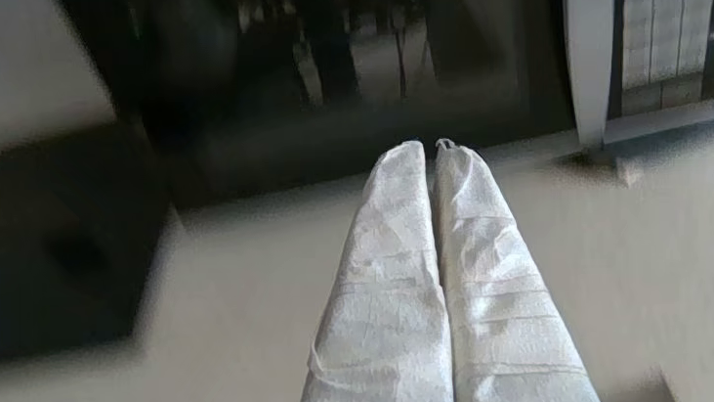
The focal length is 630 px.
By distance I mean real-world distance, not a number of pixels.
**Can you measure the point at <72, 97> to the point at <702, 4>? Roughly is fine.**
I get 76cm.

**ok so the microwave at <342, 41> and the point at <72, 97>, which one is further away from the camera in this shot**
The point at <72, 97> is farther.

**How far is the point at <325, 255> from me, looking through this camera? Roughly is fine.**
Approximately 54cm.

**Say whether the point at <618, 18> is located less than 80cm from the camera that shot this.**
yes

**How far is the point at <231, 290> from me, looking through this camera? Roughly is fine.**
The point at <231, 290> sits about 54cm away.

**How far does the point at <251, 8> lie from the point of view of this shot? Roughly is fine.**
Depth: 47cm.

